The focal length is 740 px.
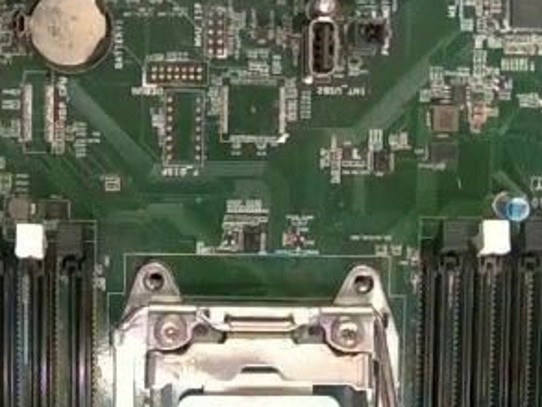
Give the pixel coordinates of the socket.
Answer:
[261, 332]

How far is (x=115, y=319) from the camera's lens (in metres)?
0.20

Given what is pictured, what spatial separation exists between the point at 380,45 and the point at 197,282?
8.1 cm

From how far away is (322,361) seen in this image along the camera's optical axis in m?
0.20

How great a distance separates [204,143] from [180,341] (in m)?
0.05

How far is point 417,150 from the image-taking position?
0.663ft

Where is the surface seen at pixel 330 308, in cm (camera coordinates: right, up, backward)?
(1.5, -2.8, -19.8)

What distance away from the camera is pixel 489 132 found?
8.00 inches

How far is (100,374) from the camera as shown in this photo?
198mm

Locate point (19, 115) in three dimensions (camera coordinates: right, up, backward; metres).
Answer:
(-0.068, 0.024, -0.192)

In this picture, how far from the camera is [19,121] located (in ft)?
0.63

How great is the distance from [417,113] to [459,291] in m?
0.05

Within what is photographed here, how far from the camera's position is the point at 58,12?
0.18 m

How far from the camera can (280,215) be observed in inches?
7.88

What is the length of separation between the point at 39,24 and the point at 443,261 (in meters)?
0.12
